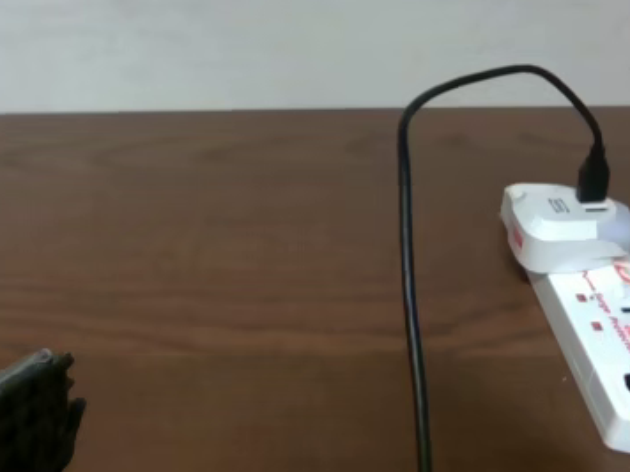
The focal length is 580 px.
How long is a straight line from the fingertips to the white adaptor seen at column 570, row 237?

roughly 0.265 meters

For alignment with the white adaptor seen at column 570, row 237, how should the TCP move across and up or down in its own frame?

0.129 meters right, 0.088 meters down

